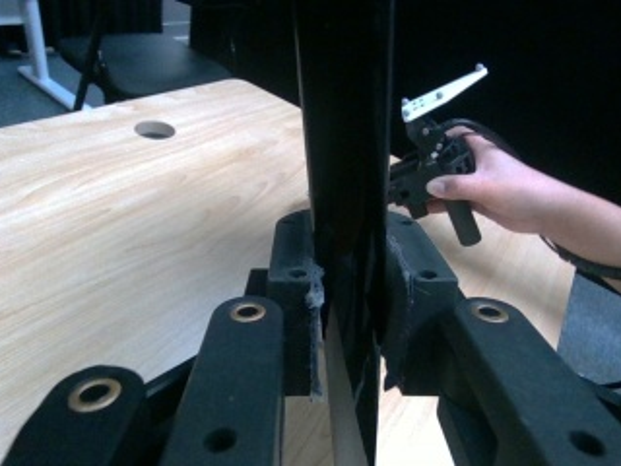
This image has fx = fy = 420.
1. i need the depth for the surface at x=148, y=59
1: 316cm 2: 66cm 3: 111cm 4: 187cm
3
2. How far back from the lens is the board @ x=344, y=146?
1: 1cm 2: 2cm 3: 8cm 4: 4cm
3
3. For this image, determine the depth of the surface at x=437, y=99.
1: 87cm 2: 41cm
2
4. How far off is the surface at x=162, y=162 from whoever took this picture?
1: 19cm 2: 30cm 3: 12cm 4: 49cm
4
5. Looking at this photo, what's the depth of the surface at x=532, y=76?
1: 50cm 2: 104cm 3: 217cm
2
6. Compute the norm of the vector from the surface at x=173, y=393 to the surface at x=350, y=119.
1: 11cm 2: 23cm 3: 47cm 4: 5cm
4
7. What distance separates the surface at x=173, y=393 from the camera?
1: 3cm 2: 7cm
2
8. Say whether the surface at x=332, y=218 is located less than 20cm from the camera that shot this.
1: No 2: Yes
2
